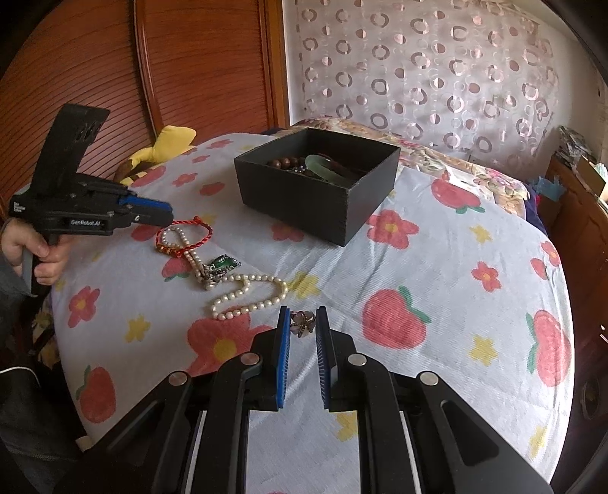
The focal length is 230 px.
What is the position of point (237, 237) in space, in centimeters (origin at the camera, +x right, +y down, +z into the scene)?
(-6.2, -1.8, 21.5)

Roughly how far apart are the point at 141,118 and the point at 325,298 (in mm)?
949

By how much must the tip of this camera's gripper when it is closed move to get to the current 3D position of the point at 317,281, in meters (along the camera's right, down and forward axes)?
(0.010, -0.017, 0.047)

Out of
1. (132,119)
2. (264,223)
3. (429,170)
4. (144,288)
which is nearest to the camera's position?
(144,288)

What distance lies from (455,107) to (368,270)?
195.7 cm

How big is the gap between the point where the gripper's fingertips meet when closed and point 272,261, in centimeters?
7.5

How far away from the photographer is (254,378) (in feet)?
0.239

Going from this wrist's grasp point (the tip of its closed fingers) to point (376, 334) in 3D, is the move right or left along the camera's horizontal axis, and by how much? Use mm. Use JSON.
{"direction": "right", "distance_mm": 47}

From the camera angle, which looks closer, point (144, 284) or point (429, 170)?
point (144, 284)

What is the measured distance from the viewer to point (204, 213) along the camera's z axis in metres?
0.247

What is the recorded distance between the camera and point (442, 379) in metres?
0.061

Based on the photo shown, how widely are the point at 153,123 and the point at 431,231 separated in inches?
37.45

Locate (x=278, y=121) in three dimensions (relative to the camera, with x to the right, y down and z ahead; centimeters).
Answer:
(-15.1, -84.0, 128.5)

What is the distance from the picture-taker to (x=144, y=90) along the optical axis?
54.0 cm

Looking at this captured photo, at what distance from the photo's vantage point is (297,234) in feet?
0.699

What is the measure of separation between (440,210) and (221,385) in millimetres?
271

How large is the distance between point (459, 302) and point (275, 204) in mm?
183

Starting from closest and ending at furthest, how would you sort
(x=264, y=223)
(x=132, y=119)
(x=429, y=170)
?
(x=264, y=223) → (x=132, y=119) → (x=429, y=170)

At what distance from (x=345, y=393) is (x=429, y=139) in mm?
2100

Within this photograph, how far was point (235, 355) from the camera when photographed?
137 millimetres

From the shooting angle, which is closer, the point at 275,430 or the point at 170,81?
the point at 275,430

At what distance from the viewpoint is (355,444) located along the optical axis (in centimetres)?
9.5

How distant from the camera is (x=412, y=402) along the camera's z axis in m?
0.062

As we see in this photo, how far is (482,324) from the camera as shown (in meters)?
0.136

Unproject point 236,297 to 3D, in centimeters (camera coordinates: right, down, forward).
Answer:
(-4.9, 3.1, 16.8)

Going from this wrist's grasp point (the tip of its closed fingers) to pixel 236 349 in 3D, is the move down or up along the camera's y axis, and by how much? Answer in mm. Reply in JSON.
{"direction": "down", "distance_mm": 24}

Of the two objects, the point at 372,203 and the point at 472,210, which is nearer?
the point at 372,203
